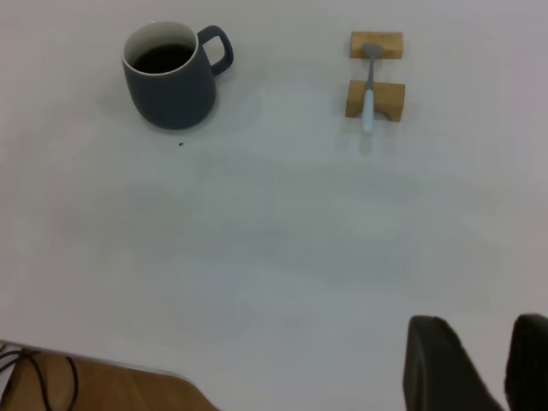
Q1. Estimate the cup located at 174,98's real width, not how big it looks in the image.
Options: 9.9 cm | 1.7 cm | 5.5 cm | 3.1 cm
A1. 9.9 cm

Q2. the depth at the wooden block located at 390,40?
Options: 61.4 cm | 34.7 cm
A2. 61.4 cm

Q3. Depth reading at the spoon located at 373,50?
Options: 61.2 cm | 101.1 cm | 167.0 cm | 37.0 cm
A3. 61.2 cm

